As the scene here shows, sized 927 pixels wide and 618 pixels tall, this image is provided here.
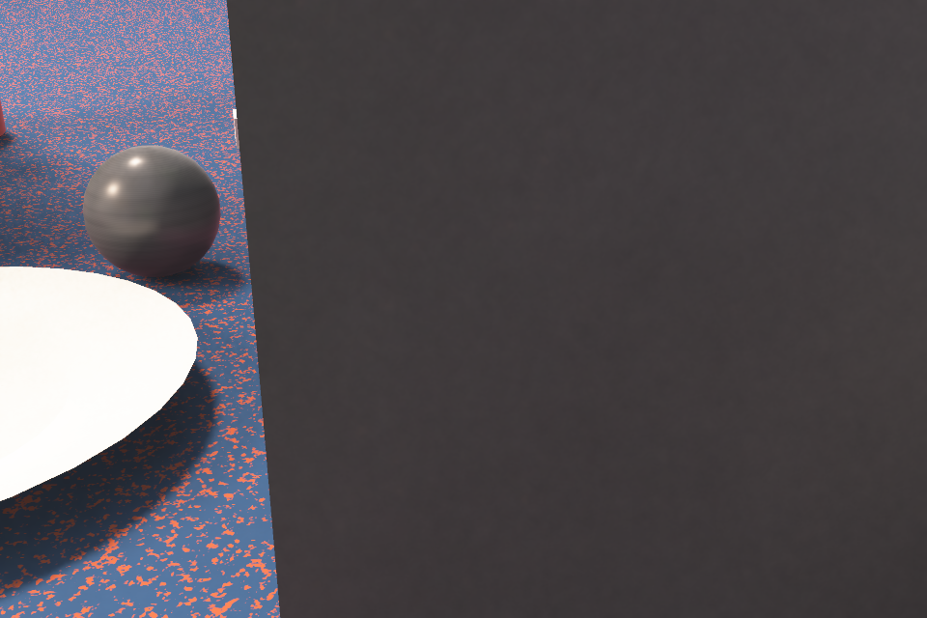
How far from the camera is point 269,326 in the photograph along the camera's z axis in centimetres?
15.1

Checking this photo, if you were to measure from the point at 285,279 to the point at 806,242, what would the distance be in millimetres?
82

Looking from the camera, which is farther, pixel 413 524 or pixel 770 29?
pixel 413 524

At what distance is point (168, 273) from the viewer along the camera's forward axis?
0.36 metres

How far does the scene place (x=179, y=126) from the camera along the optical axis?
62.1 cm

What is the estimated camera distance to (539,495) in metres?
0.17

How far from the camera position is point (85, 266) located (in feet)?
1.25

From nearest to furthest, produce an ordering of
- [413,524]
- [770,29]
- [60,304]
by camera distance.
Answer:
[770,29]
[413,524]
[60,304]

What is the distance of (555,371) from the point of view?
157 millimetres

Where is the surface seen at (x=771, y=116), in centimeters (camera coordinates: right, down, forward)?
(4.6, -2.9, 14.4)

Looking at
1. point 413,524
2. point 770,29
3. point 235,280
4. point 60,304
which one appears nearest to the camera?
point 770,29

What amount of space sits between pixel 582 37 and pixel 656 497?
8.0 cm

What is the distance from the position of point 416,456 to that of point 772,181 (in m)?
0.07

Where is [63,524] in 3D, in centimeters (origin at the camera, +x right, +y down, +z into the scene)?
(-9.2, 5.0, 22.1)

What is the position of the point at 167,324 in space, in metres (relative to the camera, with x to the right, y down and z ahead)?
(-0.089, 0.005, 0.289)

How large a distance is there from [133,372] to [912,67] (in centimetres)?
20.8

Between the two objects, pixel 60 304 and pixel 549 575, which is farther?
pixel 60 304

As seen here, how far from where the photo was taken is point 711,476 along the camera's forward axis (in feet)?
0.55

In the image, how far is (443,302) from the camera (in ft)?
0.50

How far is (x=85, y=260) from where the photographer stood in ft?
1.27

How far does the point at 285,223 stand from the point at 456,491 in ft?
0.18

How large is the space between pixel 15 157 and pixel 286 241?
46.3 cm
